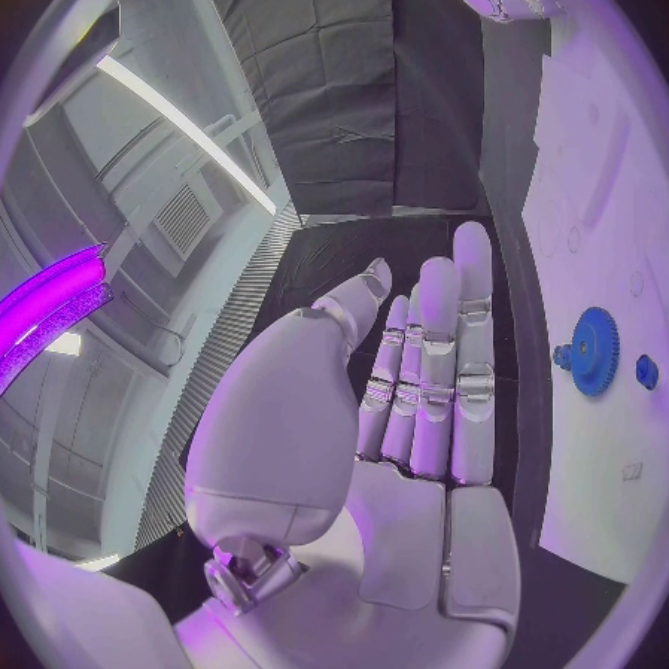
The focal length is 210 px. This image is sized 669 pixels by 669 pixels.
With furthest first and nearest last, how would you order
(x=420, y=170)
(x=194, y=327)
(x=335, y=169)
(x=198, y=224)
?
(x=198, y=224) → (x=194, y=327) → (x=335, y=169) → (x=420, y=170)

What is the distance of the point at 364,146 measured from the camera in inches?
35.25

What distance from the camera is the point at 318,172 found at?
1113 millimetres

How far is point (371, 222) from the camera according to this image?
1.179m

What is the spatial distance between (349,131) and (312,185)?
0.410m

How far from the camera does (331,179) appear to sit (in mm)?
1121

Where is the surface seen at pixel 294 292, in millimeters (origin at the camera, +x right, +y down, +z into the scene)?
(-233, -194, 1153)

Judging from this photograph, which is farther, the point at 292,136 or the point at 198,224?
the point at 198,224

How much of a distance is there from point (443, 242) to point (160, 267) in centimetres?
210.0

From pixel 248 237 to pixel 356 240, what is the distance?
42.57 inches

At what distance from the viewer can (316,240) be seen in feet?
4.270

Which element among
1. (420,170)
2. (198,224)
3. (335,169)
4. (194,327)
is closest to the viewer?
(420,170)

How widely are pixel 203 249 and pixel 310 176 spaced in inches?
50.12

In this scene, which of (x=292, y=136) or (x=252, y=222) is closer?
(x=292, y=136)

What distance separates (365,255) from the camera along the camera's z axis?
1073mm

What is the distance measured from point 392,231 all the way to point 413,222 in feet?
0.439

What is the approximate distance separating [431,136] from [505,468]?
1154 millimetres

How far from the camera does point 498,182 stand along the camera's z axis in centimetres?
30.6

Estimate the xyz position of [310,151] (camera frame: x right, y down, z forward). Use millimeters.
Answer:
(-144, -875, 1021)

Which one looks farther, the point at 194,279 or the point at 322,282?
the point at 194,279

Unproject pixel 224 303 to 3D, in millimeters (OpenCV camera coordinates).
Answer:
(-785, -183, 1316)

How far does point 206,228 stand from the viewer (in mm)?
1630

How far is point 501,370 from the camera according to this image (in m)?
0.624
